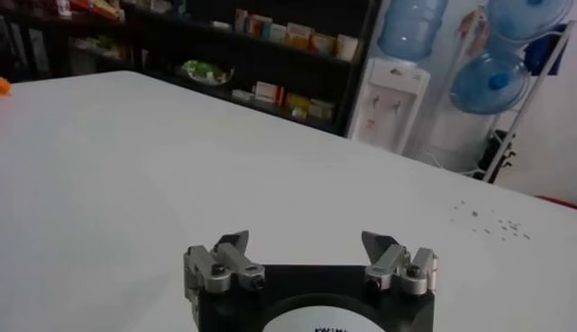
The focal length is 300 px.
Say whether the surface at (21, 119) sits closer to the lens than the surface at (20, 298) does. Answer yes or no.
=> No
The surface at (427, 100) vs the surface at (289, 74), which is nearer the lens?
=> The surface at (427, 100)
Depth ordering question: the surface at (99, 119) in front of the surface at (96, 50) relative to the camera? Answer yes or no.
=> Yes
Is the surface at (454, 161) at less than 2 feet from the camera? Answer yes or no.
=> No
